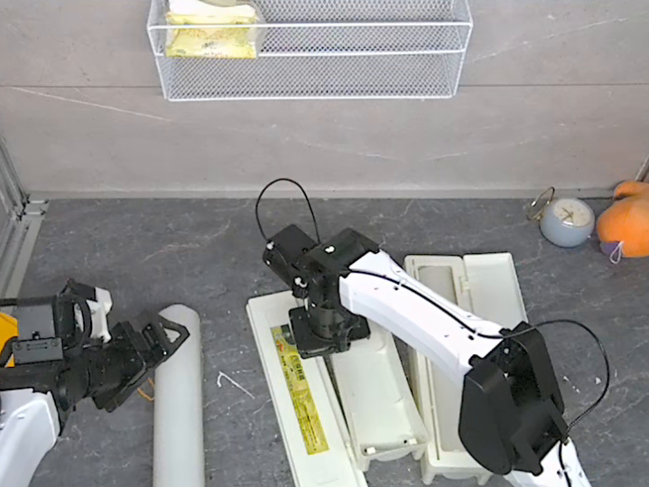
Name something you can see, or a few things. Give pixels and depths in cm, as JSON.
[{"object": "white wire mesh basket", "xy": [247, 38], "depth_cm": 88.4}, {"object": "yellow packet in basket", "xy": [198, 25], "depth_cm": 88.5}, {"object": "orange plush toy", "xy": [641, 217], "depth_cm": 109.3}]
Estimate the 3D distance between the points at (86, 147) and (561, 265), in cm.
86.4
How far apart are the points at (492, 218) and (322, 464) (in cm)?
57.2
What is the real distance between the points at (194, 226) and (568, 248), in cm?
66.1
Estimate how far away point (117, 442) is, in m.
0.924
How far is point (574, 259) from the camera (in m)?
1.136
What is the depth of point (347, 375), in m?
0.950
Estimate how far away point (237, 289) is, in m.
1.102
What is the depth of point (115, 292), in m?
1.092
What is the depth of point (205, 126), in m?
1.154
